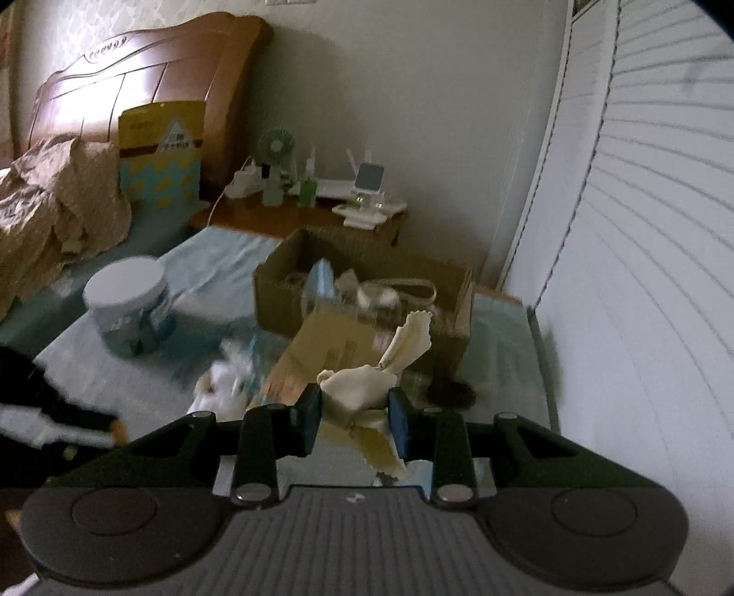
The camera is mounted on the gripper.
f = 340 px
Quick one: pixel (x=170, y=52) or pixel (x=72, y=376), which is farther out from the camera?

pixel (x=170, y=52)

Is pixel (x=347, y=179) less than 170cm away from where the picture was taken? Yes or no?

yes

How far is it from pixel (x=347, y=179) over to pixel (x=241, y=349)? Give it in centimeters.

approx. 83.5cm

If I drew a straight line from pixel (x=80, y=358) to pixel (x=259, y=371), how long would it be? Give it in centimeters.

approx. 22.5cm

